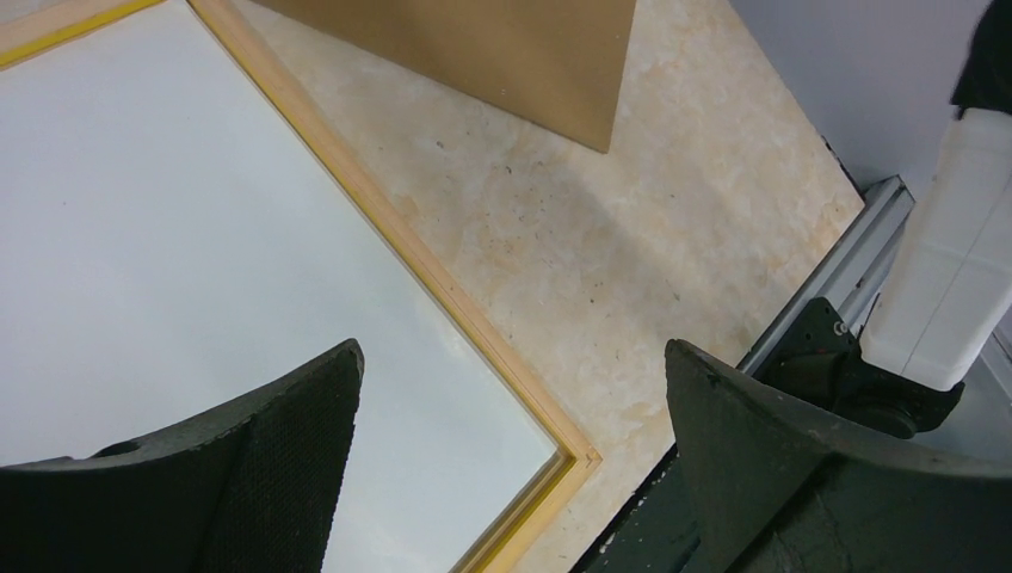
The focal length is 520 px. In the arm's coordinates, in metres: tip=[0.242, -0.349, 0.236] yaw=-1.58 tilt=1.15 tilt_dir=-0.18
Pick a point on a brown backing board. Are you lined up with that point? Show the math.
Brown backing board: at (529, 54)
Going straight down, the gripper lands at: (394, 388)
Error right in the image ≈ 0.092 m
Error up in the image ≈ 0.278 m
Image right, in the arm's axes = (cos(yaw), sin(yaw)) = (cos(-1.58), sin(-1.58)) = (-0.009, -1.000)
Image up, in the arm's axes = (-sin(yaw), cos(yaw)) = (1.000, -0.009)
Move = error right × image right + error up × image up = 0.092 × (-0.009, -1.000) + 0.278 × (1.000, -0.009) = (0.277, -0.095) m
Goal = tip + move = (0.242, -0.349) + (0.277, -0.095) = (0.519, -0.444) m
Distance to move = √(0.277² + (-0.095)²) = 0.293 m
Lined up (within 0.02 m)? 0.293 ≥ 0.02, so no
